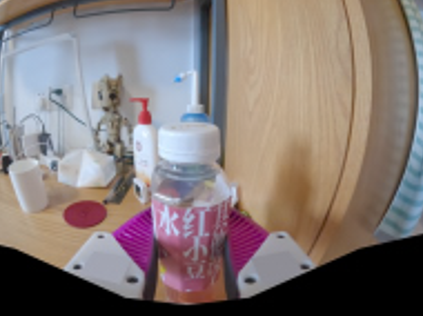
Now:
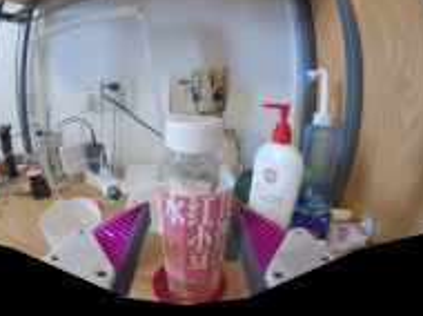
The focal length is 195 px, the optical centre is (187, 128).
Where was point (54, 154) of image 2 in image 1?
[17, 141]
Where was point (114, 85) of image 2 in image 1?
[58, 91]
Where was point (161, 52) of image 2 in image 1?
[89, 65]
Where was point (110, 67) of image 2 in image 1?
[55, 77]
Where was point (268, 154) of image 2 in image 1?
[137, 132]
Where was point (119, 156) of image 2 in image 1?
[62, 144]
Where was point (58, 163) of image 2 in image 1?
[20, 147]
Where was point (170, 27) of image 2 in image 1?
[96, 46]
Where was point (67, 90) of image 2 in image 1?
[27, 94]
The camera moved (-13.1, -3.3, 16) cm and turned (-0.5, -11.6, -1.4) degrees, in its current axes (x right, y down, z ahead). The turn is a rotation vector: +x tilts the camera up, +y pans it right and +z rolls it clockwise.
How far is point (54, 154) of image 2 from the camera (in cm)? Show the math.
In image 1: (17, 141)
Lens distortion: too large to triangulate
Depth ≈ 37.5 cm
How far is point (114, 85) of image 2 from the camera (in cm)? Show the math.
In image 1: (58, 91)
Lens distortion: too large to triangulate
Depth ≈ 45.1 cm
